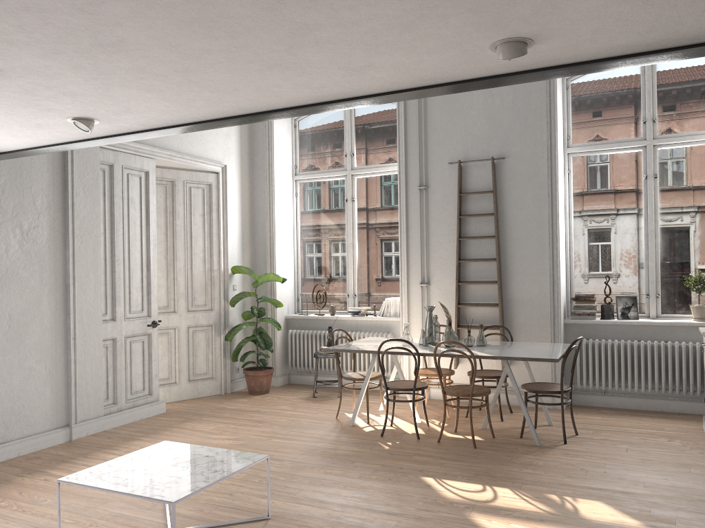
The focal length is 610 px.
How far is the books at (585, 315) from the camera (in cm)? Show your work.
Endpoints: (571, 314), (596, 314)
Actual size ≈ 28.1 cm
Size in pixels = 596 - 571 = 25 px
Distance from the camera = focal length × actual size / size in pixels = 610 × 28.1 / 25 = 685.6 cm
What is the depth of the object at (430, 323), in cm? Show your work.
Endpoints: (428, 305), (430, 344)
Actual size ≈ 40.7 cm
Size in pixels = √((430 - 428)² + (344 - 305)²) = 39 px
Distance from the camera = focal length × actual size / size in pixels = 610 × 40.7 / 39 = 636.6 cm
